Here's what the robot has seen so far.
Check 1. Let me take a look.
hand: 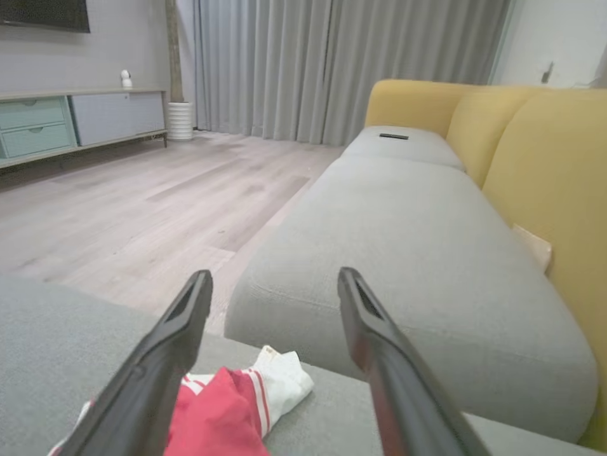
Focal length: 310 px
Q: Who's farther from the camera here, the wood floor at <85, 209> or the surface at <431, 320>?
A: The wood floor at <85, 209>.
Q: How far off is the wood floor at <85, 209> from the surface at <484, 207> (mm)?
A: Around 1697 mm.
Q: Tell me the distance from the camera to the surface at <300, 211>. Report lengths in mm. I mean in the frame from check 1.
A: Around 768 mm.
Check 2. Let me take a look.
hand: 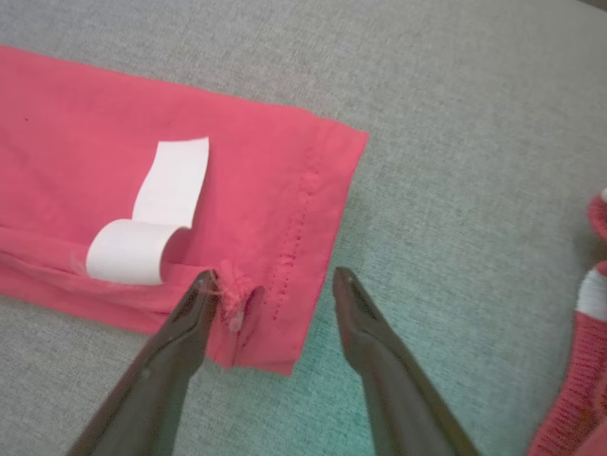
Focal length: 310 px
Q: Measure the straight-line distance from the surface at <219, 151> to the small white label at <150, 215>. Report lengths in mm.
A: Around 38 mm.
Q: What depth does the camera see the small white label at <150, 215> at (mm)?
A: Around 117 mm.
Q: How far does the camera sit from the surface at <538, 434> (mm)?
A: Around 117 mm.
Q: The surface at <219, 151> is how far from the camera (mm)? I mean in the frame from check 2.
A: Around 130 mm.
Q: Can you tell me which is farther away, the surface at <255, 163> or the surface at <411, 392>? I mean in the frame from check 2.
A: The surface at <255, 163>.
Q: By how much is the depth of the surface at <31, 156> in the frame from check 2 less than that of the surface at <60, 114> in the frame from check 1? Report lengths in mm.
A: 1704 mm.
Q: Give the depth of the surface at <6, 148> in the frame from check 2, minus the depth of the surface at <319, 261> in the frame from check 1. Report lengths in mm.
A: -423 mm.
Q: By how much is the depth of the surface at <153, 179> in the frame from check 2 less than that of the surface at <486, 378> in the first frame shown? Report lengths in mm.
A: 306 mm.
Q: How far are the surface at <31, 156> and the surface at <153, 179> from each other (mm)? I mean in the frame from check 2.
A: Around 58 mm.
